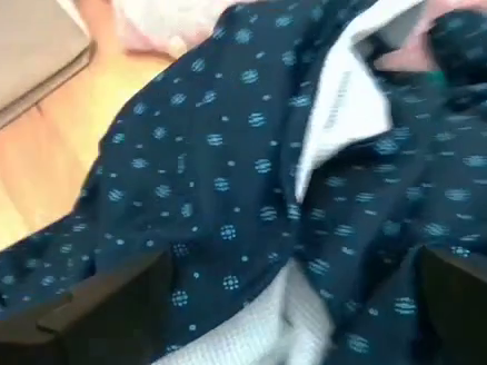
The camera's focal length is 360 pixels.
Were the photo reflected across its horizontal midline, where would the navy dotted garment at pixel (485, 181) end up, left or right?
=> Right
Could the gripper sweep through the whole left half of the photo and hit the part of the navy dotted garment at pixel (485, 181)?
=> No
